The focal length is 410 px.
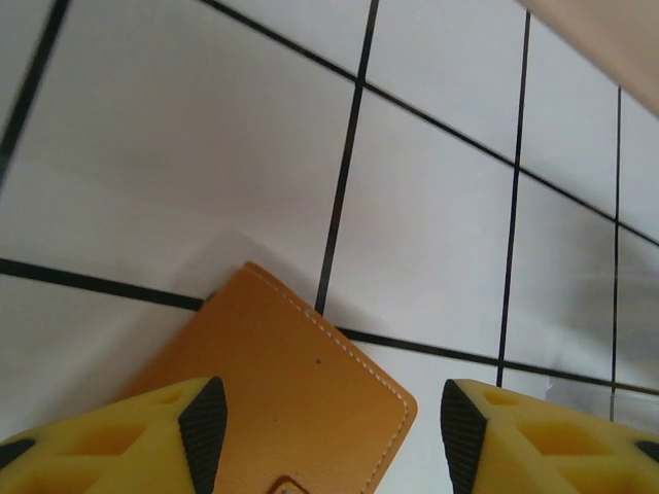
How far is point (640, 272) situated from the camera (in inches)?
10.37

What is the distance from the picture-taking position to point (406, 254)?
16.7 centimetres

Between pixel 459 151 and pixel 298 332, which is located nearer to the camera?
pixel 298 332

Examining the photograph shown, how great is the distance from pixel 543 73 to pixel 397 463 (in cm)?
22.0

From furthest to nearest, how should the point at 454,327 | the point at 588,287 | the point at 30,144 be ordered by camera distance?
the point at 588,287 → the point at 454,327 → the point at 30,144

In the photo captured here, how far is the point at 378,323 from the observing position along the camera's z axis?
157 millimetres

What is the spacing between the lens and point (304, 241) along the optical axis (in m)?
0.145

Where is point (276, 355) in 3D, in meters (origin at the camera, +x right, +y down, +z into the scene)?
(-0.016, 0.033, 0.125)

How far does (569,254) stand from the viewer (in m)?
0.225

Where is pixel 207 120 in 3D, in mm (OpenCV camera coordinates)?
(-39, -42, 132)

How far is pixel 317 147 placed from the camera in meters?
0.151

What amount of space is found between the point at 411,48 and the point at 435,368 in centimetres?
14.0

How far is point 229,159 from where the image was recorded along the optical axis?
13.4 centimetres

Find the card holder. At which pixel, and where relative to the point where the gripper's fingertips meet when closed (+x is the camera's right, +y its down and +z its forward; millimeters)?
(278, 391), offset (-16, 9, 30)

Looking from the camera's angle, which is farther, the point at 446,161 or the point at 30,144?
the point at 446,161

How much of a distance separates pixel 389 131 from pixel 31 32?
0.123 m

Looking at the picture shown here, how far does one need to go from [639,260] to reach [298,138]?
0.819 ft

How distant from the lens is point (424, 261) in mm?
172
